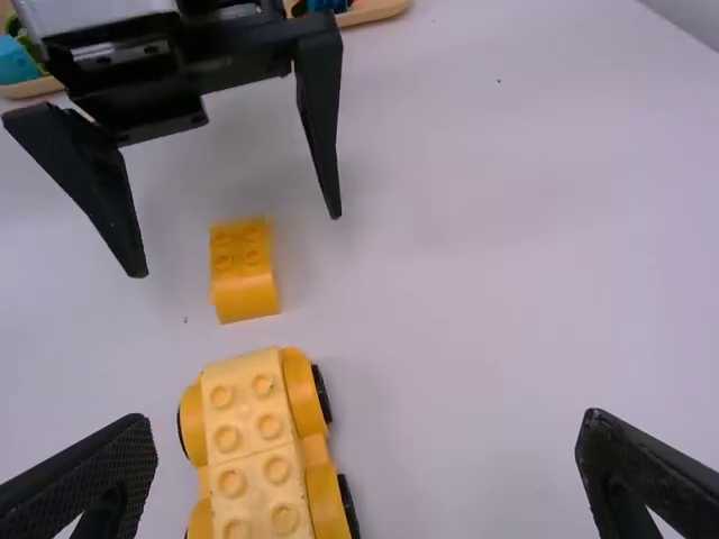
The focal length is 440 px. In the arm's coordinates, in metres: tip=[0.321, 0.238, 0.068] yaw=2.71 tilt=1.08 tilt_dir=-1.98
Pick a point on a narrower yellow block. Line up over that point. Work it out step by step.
Narrower yellow block: pixel (243, 292)
Where the gripper would land: (372, 509)
Offset right in the picture ≈ -0.064 m
Offset up in the picture ≈ 0.096 m
Picture right, in the arm's axes = (cos(yaw), sin(yaw)) = (cos(2.71), sin(2.71)) = (-0.908, 0.418)
Picture up, in the arm's axes = (-sin(yaw), cos(yaw)) = (-0.418, -0.908)
Move = offset right × picture right + offset up × picture up = -0.064 × (-0.908, 0.418) + 0.096 × (-0.418, -0.908) = (0.018, -0.114) m
Goal = tip + move = (0.321, 0.238) + (0.018, -0.114) = (0.339, 0.124) m
Length of the move = √(0.018² + (-0.114)²) = 0.115 m
Lined up already (within 0.02 m)? 0.115 ≥ 0.02, so no
